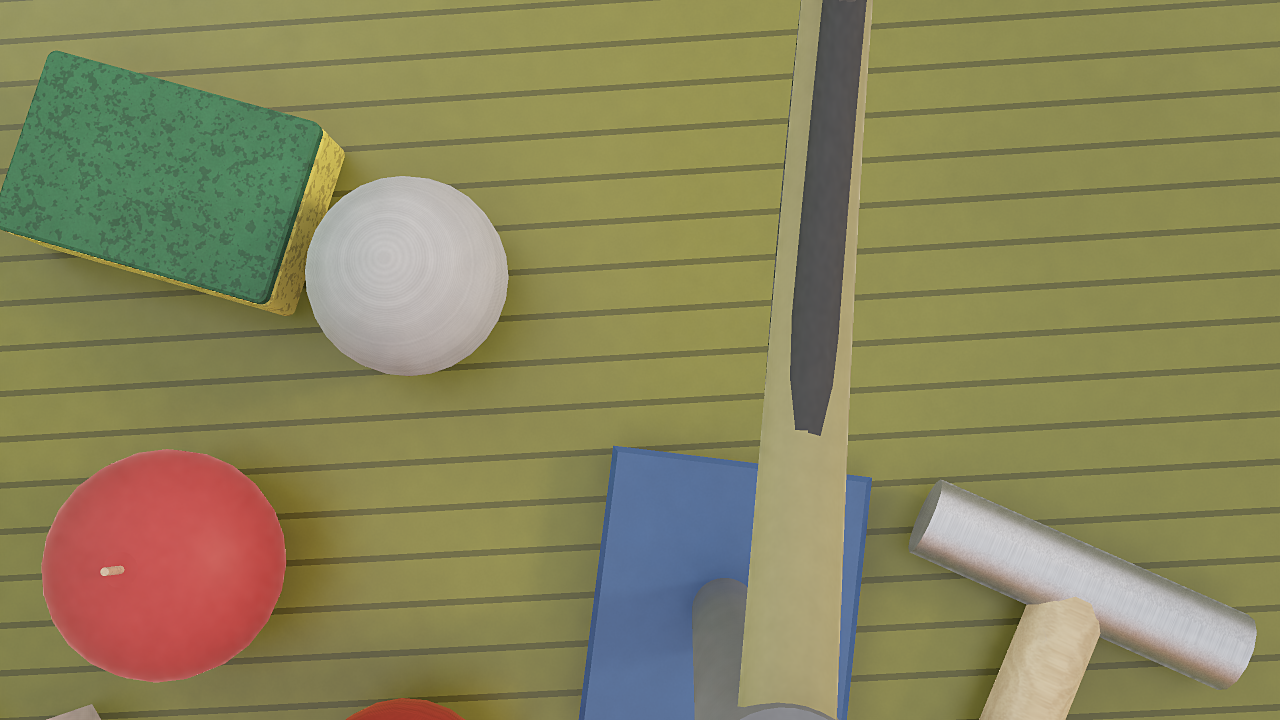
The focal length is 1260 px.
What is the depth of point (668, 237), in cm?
45.4
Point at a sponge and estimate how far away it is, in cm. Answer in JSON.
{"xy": [170, 182], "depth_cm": 42.8}
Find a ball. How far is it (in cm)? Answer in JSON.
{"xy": [406, 275], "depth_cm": 38.9}
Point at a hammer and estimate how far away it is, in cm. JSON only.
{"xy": [1073, 605], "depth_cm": 41.0}
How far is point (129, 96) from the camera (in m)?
0.432
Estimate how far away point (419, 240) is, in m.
0.391
